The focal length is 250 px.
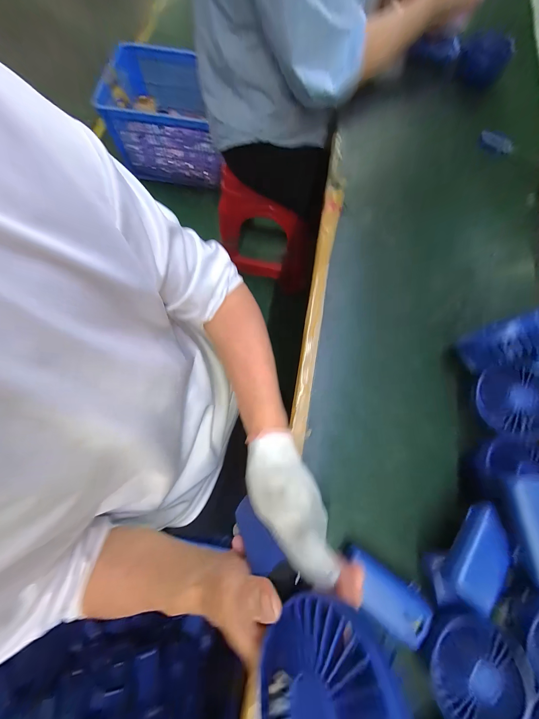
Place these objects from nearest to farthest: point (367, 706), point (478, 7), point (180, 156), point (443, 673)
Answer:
point (367, 706)
point (443, 673)
point (478, 7)
point (180, 156)

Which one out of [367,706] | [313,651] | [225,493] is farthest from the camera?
[225,493]

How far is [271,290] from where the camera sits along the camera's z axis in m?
1.19

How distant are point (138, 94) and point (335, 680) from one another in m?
1.95

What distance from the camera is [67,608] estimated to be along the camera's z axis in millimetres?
270

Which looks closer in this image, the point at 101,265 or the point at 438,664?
the point at 101,265

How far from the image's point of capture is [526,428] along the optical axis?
0.30 metres

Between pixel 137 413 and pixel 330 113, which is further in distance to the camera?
pixel 330 113

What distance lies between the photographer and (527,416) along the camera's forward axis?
0.30 m

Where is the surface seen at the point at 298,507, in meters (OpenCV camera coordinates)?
(0.022, 0.115, 0.198)

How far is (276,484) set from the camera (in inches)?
8.23

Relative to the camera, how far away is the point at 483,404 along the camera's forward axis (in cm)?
31.5

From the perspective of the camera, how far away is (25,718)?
20.47 inches

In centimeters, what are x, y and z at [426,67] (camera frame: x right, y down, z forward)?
(33.1, -61.5, 53.4)

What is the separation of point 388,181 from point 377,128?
0.13 meters

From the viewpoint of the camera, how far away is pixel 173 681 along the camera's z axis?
1.796 feet

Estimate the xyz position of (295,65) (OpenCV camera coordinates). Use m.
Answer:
(0.044, -0.506, 0.438)

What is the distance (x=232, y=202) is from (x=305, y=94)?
0.38m

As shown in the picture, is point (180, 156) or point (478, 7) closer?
point (478, 7)

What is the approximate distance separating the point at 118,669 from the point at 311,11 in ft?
4.14

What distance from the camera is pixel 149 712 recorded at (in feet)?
1.73

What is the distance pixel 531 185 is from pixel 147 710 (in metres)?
1.26

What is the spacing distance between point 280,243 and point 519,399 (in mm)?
1086
